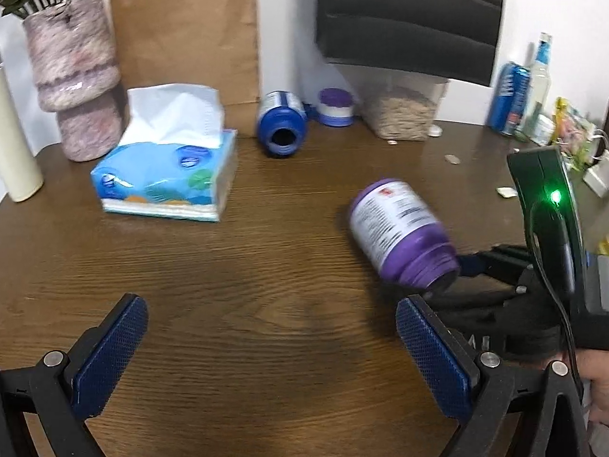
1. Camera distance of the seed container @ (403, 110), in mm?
approx. 385 mm
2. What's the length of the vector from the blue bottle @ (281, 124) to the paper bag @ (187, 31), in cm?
approx. 18 cm
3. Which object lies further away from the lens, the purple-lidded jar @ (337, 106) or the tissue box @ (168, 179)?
the purple-lidded jar
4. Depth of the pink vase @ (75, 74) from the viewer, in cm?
approx. 28 cm
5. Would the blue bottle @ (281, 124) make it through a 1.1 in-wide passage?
no
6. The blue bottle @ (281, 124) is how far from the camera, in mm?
approx. 336 mm
